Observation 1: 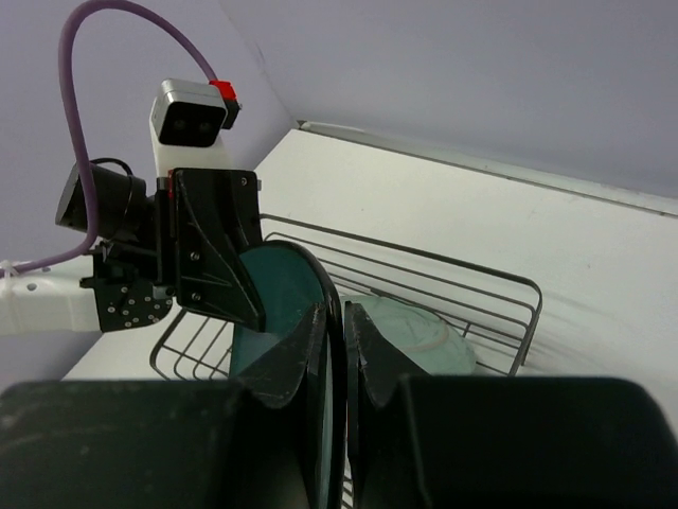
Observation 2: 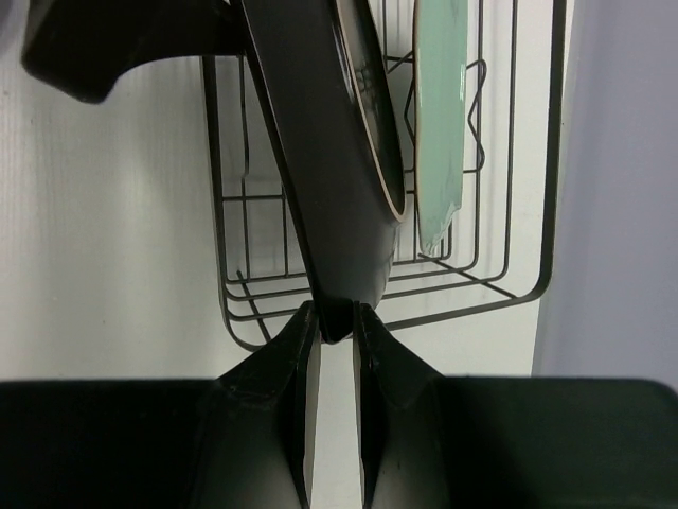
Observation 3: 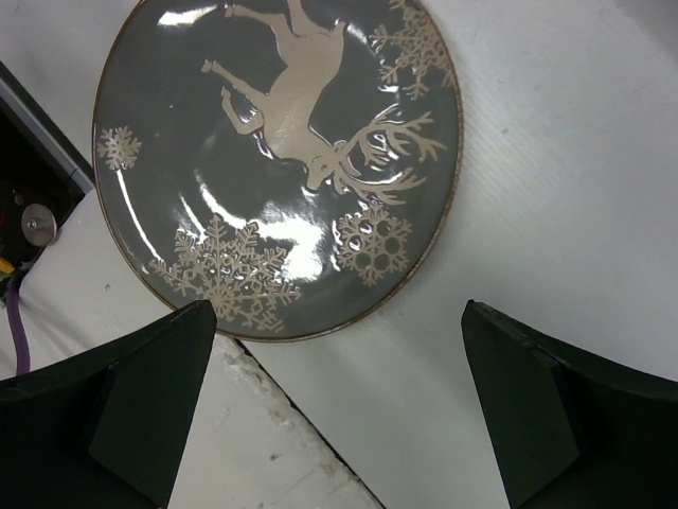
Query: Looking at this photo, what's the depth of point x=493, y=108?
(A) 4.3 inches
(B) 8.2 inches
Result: B
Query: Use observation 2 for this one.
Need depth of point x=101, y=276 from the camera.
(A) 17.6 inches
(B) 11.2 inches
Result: B
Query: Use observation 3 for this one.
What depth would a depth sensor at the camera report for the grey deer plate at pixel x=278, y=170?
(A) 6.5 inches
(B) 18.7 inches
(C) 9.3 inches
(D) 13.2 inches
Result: C
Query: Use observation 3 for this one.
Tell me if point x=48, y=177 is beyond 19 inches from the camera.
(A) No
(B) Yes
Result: A
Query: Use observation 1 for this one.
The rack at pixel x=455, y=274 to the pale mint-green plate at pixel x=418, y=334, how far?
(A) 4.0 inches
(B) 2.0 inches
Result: A
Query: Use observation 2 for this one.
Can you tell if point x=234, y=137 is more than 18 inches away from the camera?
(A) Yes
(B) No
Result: B
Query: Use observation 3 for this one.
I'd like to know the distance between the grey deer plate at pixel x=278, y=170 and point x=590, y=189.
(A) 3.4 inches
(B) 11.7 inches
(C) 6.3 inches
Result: C
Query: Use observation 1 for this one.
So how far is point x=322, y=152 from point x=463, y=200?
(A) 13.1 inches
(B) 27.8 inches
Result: A
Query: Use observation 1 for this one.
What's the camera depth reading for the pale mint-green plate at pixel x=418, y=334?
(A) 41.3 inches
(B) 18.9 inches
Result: B
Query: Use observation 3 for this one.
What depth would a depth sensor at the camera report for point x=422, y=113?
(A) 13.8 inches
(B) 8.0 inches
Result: B
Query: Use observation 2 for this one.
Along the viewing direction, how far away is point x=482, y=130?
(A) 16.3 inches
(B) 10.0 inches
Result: A
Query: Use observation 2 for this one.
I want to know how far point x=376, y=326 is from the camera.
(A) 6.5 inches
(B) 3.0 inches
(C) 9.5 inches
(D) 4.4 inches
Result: D
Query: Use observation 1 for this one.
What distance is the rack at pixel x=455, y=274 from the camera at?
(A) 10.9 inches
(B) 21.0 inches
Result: B
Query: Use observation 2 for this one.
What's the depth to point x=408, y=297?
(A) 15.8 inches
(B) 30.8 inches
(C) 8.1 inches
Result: A
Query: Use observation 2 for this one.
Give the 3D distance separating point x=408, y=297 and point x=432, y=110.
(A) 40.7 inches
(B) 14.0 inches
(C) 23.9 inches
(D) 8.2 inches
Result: D
